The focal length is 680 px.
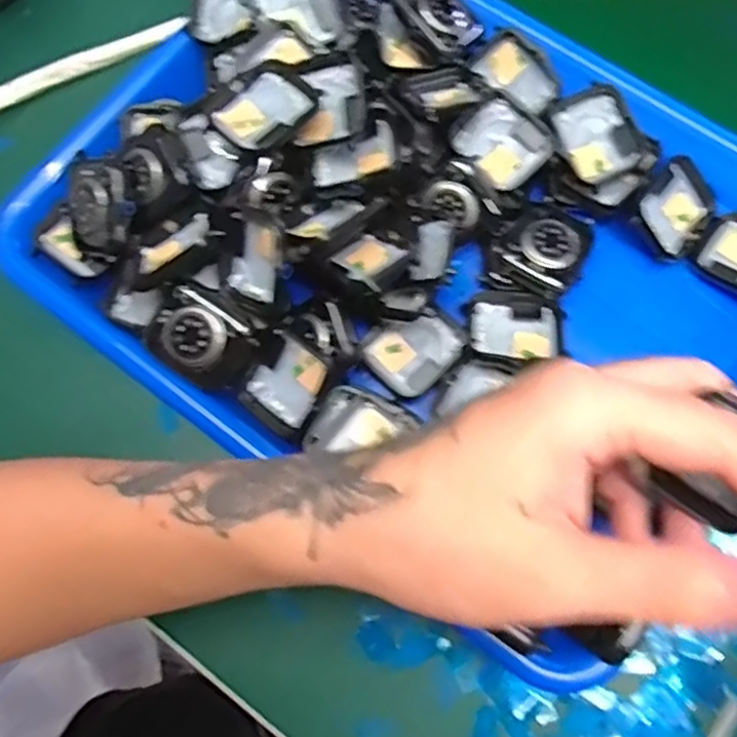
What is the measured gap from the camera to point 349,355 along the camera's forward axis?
28.9 centimetres

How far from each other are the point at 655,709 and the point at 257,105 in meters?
0.305

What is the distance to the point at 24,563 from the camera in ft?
0.790

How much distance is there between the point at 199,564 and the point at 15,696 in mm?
623

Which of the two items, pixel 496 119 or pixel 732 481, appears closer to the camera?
pixel 732 481

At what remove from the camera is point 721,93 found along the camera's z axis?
989 millimetres

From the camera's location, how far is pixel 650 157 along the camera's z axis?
303 mm

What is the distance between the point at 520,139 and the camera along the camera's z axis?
1.030 feet

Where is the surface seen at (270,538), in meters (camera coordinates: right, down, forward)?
(-0.028, 0.049, 0.201)

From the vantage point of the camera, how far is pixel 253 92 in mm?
300

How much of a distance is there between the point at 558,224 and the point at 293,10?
161mm

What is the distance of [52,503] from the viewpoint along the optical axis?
0.243 m

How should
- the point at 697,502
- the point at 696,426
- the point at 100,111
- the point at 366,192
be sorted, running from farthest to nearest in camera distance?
the point at 100,111 → the point at 366,192 → the point at 697,502 → the point at 696,426

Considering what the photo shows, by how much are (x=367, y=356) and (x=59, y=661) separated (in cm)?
59.4

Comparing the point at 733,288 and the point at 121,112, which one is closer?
the point at 733,288

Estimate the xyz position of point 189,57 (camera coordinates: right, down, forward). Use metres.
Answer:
(-0.088, -0.154, 0.339)

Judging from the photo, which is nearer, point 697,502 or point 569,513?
point 569,513

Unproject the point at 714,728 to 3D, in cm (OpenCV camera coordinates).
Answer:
(14.0, 14.5, 26.7)

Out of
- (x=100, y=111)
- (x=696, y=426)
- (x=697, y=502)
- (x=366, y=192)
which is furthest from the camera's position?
(x=100, y=111)

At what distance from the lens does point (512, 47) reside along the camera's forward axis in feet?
1.060

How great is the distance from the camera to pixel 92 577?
24.0cm

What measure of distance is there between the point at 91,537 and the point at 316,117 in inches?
7.48

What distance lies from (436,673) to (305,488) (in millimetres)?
131
